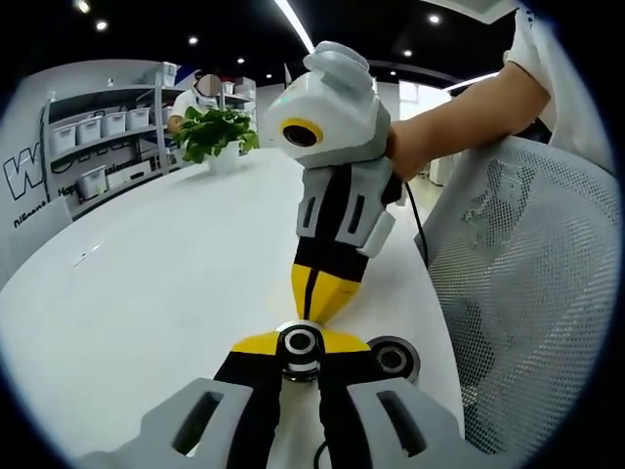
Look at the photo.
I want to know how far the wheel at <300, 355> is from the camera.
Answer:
I'd say 105 millimeters.
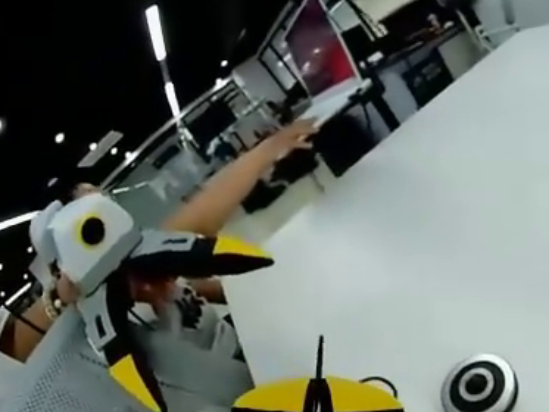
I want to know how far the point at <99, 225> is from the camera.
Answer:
I'd say 225 millimeters.
